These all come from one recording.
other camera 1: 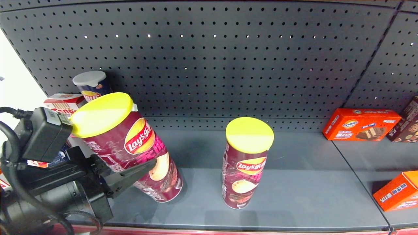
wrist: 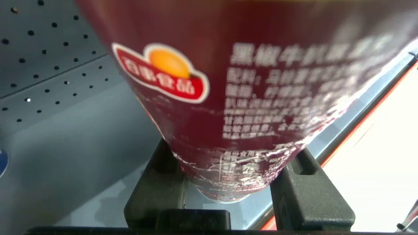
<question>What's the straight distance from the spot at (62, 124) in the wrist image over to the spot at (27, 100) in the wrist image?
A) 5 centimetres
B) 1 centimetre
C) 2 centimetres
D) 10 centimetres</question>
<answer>A</answer>
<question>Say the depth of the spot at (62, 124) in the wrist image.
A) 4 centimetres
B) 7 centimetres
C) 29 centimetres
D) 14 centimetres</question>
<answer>C</answer>
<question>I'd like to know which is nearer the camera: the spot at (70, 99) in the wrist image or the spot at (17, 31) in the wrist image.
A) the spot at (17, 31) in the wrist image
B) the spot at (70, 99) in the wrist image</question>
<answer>A</answer>
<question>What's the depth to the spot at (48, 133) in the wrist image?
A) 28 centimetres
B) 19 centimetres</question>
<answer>A</answer>
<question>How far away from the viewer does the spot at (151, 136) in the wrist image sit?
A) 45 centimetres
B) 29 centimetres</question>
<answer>B</answer>
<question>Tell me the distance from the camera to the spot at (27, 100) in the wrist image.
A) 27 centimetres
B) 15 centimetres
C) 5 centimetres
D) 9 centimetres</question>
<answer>A</answer>
